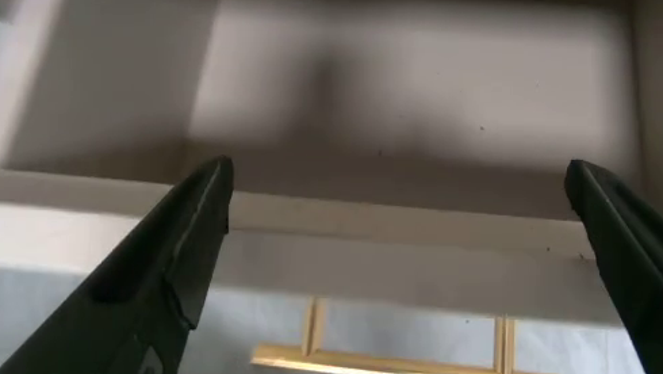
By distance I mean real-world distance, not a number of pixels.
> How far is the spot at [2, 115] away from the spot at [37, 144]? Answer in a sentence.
Between the spot at [2, 115] and the spot at [37, 144], the distance is 1.8 centimeters.
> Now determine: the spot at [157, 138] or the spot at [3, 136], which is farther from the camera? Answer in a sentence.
As for the spot at [157, 138] and the spot at [3, 136], the farther away is the spot at [157, 138].
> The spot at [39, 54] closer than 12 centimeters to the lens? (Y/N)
N
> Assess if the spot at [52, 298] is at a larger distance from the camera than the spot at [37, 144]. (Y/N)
Y
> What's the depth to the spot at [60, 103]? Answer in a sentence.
As far as I can tell, the spot at [60, 103] is 22.5 centimeters from the camera.
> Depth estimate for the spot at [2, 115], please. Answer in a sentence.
The distance from the camera to the spot at [2, 115] comes out to 20.1 centimeters.
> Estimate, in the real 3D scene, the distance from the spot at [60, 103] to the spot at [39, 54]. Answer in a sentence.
The estimated distance from the spot at [39, 54] to the spot at [60, 103] is 2.4 centimeters.
